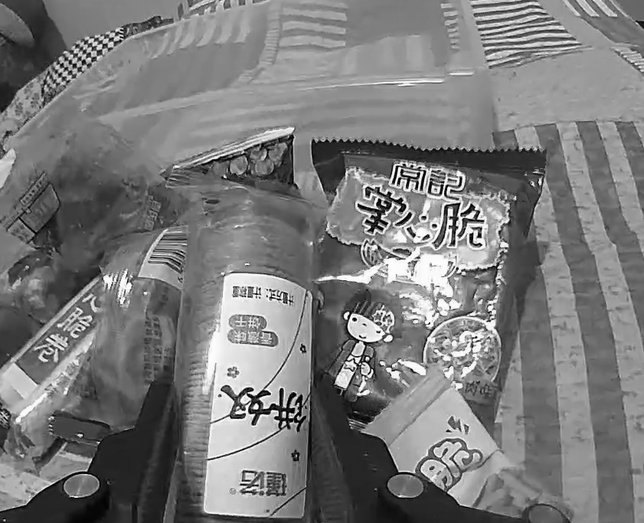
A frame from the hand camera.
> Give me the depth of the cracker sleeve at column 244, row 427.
10.0 centimeters.
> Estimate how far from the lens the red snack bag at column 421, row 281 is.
15.0 centimeters.
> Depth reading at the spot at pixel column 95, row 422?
14.5 centimeters.
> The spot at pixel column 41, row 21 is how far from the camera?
135.8 centimeters.
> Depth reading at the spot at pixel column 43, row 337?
17.8 centimeters.
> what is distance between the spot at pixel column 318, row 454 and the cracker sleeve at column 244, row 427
1.8 centimeters.
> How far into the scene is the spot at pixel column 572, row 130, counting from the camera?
21.8 centimeters.
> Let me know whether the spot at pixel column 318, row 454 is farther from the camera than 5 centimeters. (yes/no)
Yes.
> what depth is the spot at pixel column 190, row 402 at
10.3 centimeters.
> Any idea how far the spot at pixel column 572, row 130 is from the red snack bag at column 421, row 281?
14.3 centimeters.
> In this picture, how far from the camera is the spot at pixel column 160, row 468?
8.3 centimeters.
